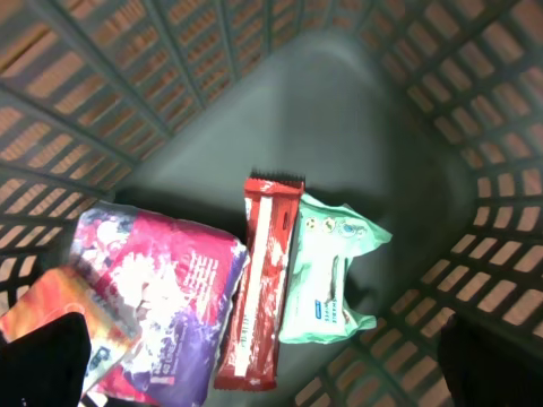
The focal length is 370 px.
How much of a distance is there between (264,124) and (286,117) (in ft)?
0.070

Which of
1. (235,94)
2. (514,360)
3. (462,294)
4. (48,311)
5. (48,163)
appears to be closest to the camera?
(514,360)

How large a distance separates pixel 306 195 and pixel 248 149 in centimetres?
6.4

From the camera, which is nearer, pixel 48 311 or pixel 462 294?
pixel 48 311

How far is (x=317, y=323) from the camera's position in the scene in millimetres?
287

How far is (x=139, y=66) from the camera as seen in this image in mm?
197

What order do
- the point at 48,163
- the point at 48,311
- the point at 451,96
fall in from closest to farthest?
the point at 48,163
the point at 48,311
the point at 451,96

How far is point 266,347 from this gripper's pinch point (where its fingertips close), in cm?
21.7

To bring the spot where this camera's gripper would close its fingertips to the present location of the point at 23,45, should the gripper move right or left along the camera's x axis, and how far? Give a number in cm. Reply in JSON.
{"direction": "left", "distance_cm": 9.1}

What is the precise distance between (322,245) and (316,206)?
0.113 feet

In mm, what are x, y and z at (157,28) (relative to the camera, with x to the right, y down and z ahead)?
(-58, -89, 185)

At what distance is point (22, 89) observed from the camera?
0.151 metres

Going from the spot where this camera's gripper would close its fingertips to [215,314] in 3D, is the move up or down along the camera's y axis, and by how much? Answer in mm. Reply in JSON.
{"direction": "down", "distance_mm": 47}

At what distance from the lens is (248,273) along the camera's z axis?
0.985ft

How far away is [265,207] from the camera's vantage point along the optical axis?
0.997 ft

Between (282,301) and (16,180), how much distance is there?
0.670ft

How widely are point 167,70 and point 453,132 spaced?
0.235m

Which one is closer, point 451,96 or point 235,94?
point 451,96

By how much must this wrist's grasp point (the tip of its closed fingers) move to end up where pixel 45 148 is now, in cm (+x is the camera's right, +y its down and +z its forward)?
(-12.0, -6.4, 10.1)

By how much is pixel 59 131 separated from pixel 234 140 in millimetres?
153

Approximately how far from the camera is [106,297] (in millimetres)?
253

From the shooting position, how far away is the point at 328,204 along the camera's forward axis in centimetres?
32.5

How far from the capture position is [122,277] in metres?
0.255

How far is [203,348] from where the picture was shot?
0.263m

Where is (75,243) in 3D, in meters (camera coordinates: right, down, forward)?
(-0.140, 0.029, 0.256)

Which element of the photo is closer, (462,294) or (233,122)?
(462,294)

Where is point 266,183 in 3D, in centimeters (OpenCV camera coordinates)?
(-0.5, -1.7, 31.0)
